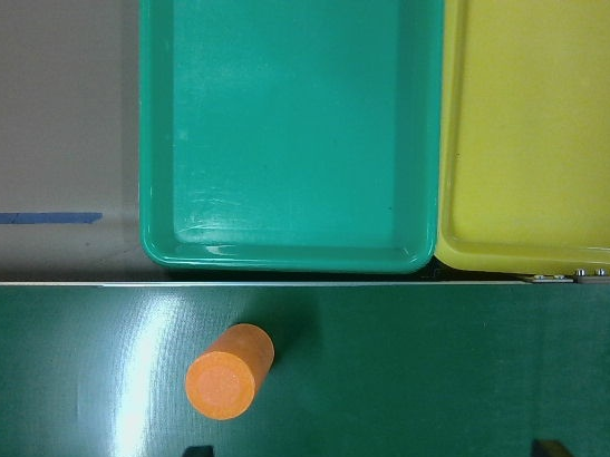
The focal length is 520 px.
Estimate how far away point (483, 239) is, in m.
0.455
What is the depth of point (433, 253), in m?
0.432
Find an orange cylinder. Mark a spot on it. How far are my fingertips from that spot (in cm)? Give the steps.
Where the fingertips would meet: at (369, 454), depth ≈ 16.0 cm
Orange cylinder: at (223, 379), depth ≈ 30.2 cm
Ahead = object depth - fingertip depth = 30.2 - 16.0 = 14.2 cm
Right of the fingertips ≈ -7.4 cm
Down from the fingertips ≈ 0.8 cm
Distance = sqrt(ahead^2 + right^2 + down^2) = sqrt(14.2^2 + (-7.4)^2 + 0.8^2) = 16.0 cm
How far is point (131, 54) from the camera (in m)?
0.457
